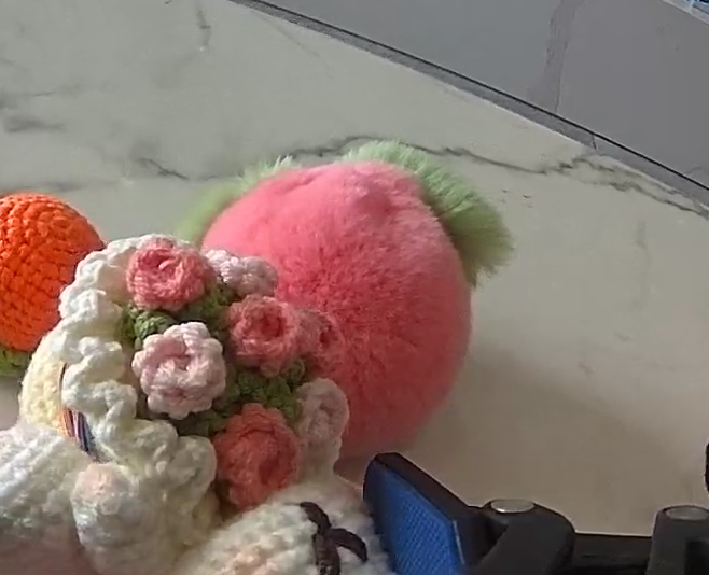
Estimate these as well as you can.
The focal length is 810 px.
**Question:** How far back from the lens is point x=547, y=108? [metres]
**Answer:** I'd say 1.455 metres.

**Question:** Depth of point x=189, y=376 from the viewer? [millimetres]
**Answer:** I'd say 121 millimetres.

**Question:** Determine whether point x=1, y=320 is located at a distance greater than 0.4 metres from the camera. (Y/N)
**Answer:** N

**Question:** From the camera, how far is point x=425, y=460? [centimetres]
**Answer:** I'd estimate 24.1 centimetres.

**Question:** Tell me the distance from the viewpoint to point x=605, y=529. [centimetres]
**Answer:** It's about 24.7 centimetres away.

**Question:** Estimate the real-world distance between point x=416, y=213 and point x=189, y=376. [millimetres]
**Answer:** roughly 113 millimetres

